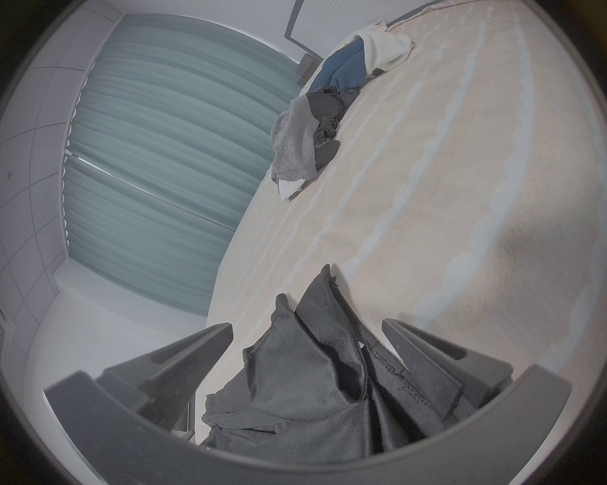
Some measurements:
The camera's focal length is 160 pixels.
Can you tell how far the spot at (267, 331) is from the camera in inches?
8.6 inches

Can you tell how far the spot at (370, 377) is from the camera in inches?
3.4 inches

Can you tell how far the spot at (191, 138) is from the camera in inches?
43.6 inches

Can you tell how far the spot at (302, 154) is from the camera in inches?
10.8 inches

